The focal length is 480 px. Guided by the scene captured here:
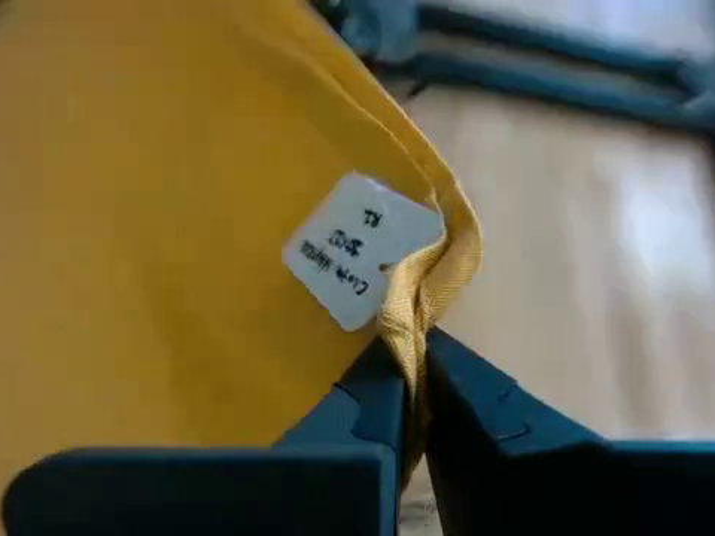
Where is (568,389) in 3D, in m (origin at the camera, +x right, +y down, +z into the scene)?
(0.134, 0.077, 0.301)

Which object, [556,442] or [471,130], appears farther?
[471,130]

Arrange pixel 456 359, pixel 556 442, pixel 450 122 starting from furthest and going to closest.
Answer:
pixel 450 122
pixel 456 359
pixel 556 442

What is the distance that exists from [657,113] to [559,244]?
179 mm

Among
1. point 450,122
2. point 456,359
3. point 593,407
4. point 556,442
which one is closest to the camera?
point 556,442

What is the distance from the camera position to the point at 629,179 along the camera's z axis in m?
0.39

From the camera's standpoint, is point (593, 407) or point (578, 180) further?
point (578, 180)

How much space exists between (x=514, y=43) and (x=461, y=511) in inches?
17.06

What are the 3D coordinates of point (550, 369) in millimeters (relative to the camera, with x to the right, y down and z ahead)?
(123, 65, 305)

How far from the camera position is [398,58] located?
1.221ft

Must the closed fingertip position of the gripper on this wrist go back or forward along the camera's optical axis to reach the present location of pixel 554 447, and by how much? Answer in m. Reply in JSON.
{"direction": "back", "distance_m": 0.053}

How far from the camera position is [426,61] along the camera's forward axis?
38.1 centimetres

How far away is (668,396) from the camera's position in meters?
0.31

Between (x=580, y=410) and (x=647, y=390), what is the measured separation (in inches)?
2.14

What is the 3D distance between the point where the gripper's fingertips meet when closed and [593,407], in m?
0.24

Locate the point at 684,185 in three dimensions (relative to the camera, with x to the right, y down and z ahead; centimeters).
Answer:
(27.6, -7.0, 39.6)

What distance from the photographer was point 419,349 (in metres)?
0.09

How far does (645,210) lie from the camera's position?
37.6 centimetres

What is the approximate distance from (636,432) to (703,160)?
26.5 cm

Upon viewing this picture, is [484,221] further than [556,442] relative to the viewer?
Yes

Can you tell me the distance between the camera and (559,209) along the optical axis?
1.179 feet

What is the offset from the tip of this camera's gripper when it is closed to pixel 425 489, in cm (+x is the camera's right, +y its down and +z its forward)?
(2.1, 9.9, 14.7)

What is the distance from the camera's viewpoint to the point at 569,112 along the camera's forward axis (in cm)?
40.5

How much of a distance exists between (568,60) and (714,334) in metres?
0.26

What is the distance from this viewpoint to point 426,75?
383 mm

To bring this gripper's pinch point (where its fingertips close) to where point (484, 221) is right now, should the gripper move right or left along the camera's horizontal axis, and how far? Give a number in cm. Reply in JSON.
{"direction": "right", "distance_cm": 7.6}
